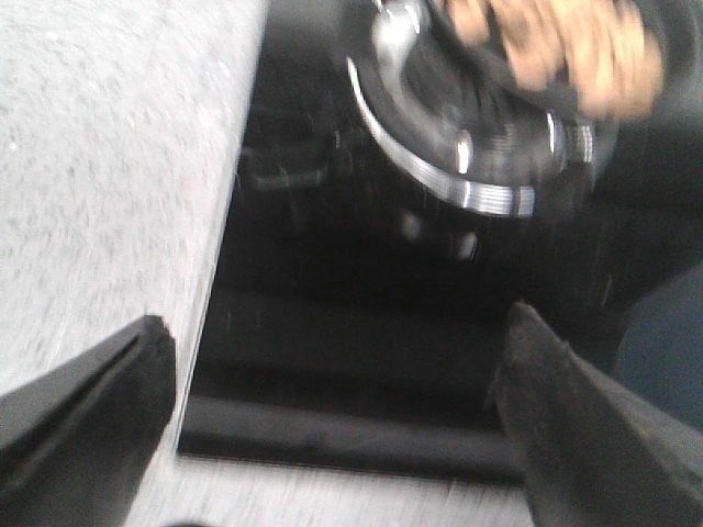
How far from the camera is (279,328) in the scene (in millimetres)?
267

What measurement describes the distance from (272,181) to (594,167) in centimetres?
20.9

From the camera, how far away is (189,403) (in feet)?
0.80

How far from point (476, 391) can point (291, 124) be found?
0.18 metres

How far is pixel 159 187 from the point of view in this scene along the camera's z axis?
28.9 cm

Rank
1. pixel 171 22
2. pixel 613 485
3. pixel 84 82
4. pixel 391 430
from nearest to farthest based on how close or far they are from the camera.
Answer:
pixel 613 485 < pixel 391 430 < pixel 84 82 < pixel 171 22

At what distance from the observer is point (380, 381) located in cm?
26.5

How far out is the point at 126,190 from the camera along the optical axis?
0.935 feet

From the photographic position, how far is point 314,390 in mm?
257

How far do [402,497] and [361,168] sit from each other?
175 millimetres

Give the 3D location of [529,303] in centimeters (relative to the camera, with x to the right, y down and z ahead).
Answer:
(9.8, 3.6, 30.0)

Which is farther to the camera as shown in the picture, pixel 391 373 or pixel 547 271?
pixel 547 271

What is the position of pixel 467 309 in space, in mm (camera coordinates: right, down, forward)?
(62, 38, 291)

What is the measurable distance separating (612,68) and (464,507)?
0.761 ft

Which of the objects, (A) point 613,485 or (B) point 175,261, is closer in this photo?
(A) point 613,485

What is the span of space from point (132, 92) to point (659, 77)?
11.38 inches

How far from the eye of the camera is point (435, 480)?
254 mm

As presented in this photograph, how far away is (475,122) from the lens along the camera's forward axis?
316 mm

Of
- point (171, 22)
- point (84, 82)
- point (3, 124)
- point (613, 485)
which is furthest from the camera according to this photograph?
point (171, 22)

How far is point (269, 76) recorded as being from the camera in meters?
0.33

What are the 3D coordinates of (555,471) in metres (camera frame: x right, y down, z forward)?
(0.032, 0.036, 0.085)

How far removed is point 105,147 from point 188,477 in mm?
175

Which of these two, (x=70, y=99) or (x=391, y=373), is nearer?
(x=391, y=373)
